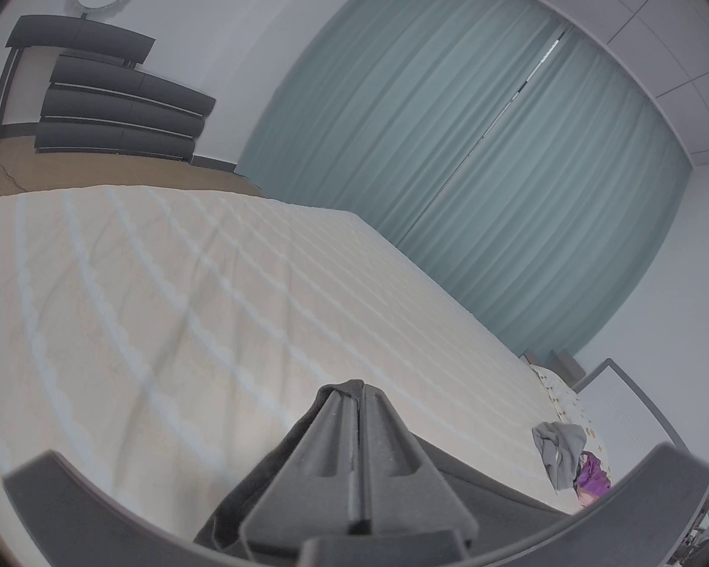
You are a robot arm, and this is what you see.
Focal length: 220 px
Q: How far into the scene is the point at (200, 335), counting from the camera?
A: 201 mm.
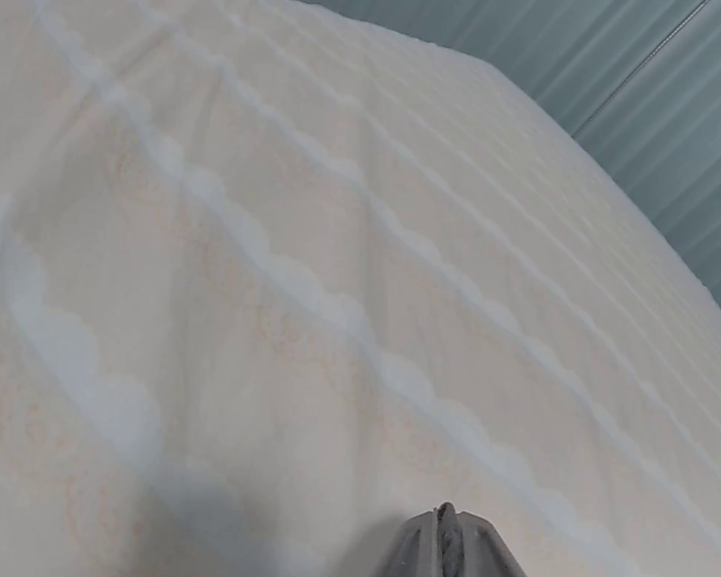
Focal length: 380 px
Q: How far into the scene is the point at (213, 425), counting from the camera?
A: 98 mm.
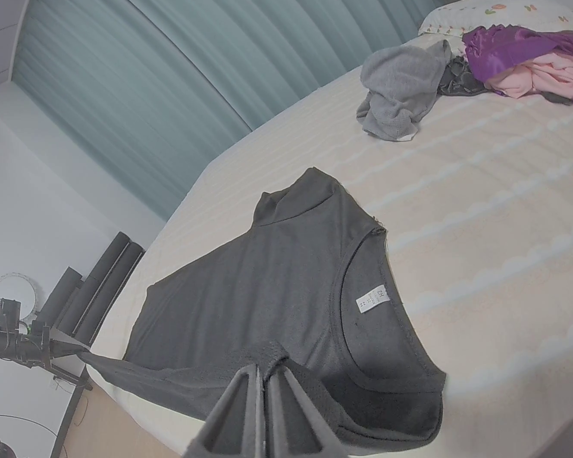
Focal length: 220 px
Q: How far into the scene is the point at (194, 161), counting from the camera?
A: 1890 mm.
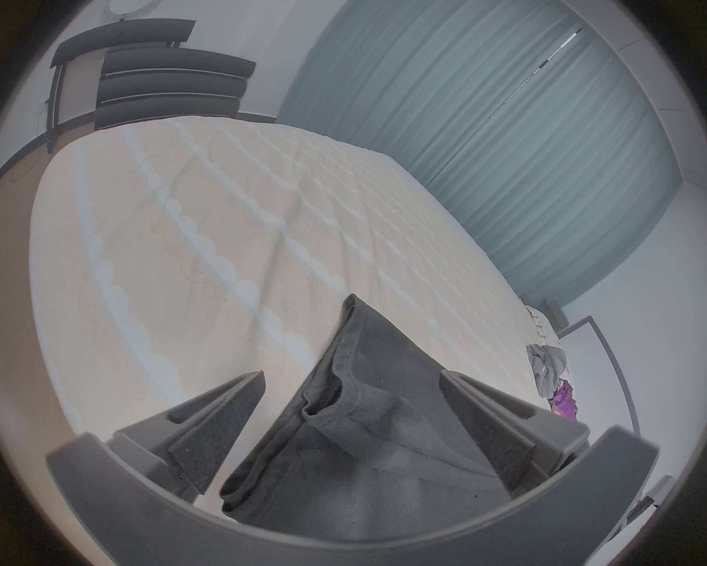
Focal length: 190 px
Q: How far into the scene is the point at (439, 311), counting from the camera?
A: 282 mm.
